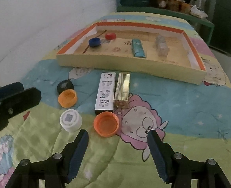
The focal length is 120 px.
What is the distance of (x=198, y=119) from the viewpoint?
0.144m

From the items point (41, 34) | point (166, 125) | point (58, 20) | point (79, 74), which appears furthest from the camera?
point (58, 20)

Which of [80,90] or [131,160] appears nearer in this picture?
[131,160]

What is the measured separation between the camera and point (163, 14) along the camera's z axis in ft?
2.411

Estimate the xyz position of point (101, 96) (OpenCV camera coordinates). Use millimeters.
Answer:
(-21, 4, 172)

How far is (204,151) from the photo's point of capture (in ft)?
0.365

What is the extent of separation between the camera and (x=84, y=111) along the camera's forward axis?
16.9 centimetres

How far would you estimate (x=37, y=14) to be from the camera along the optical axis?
0.234 meters

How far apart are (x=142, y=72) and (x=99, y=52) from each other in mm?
123

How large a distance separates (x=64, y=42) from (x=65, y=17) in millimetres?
112

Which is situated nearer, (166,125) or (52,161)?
(52,161)

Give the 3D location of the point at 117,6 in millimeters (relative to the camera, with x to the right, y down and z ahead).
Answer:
(13, -714, 800)

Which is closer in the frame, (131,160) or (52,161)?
(52,161)

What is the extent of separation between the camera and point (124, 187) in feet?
0.325

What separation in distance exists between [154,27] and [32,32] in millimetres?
366

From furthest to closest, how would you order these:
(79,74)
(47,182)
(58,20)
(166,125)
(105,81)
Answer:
1. (58,20)
2. (79,74)
3. (105,81)
4. (166,125)
5. (47,182)

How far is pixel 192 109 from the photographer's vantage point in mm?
155

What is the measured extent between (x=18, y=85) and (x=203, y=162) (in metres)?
0.215

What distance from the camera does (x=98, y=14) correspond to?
569 mm

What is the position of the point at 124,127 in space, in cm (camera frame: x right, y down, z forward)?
(1.2, 4.3, 14.8)

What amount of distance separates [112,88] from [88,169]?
11.6 centimetres

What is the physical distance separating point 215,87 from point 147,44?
19.2cm

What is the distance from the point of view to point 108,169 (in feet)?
0.375
